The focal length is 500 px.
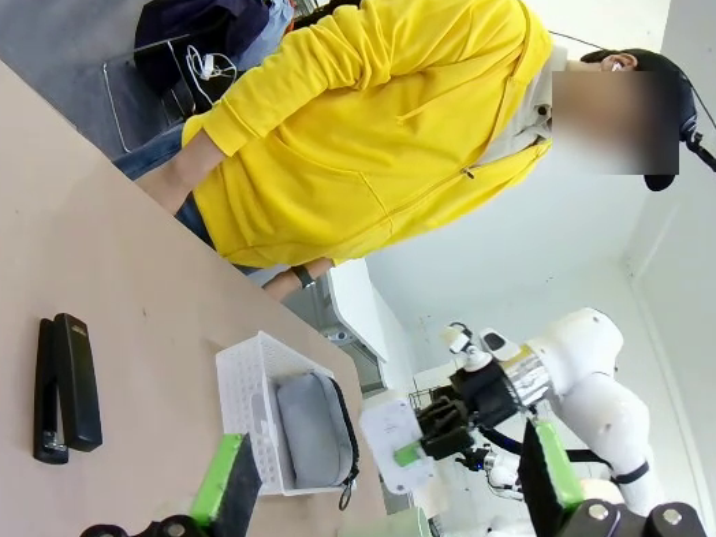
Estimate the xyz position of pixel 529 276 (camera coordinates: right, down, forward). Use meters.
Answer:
(1.245, 0.054, 3.467)

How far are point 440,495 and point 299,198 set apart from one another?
1.964 meters

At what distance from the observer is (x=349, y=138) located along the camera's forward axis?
0.753m

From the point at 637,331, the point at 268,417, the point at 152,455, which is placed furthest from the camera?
the point at 637,331

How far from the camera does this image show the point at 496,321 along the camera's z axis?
11.293ft

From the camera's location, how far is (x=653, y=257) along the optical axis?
309.0 centimetres

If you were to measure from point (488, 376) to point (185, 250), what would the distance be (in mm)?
438

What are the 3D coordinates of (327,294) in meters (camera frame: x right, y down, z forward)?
(-0.105, 0.088, 1.696)

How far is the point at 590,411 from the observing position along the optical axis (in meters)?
0.597

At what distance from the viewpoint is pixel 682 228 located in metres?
2.727

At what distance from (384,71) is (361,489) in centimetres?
84.9

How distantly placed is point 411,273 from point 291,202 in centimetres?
259.7

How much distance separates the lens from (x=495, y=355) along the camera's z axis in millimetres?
646

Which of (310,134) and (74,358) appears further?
(310,134)

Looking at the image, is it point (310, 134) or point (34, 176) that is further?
point (310, 134)

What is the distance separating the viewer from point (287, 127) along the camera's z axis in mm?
755

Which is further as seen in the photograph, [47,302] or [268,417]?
[268,417]

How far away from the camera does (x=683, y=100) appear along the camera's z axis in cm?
68.5

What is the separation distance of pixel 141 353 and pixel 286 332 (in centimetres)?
44.7

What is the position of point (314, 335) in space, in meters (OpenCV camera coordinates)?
(-0.095, 0.148, 1.088)

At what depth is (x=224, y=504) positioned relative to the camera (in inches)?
4.21

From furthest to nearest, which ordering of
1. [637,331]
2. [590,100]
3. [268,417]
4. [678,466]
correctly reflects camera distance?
1. [637,331]
2. [678,466]
3. [590,100]
4. [268,417]

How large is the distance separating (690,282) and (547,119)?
265.8 cm
